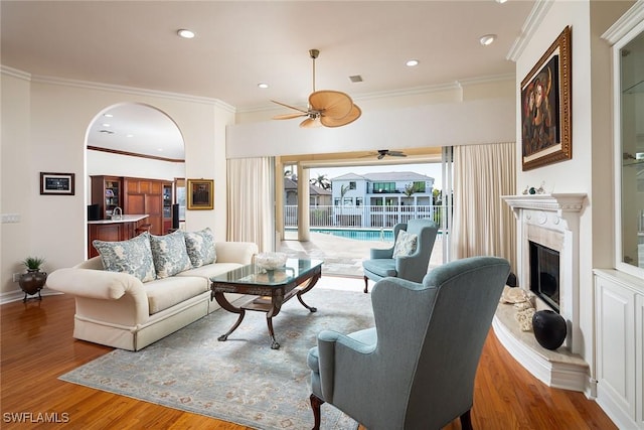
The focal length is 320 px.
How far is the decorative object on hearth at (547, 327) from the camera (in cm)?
234.0
